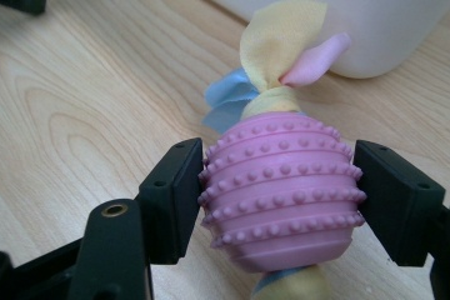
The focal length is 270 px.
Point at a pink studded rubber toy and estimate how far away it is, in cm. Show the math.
Pixel: (280, 196)
Endpoints: (267, 114), (294, 267)
Span in the image = √((294 − 267)² + (267 − 114)²) = 155 px
Real span ≈ 4.3 cm
Depth = focal length × real span ÷ span in the image = 270 × 4.3 ÷ 155 = 7.5 cm
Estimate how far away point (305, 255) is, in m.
0.071
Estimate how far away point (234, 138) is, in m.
0.082
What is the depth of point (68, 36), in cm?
19.5
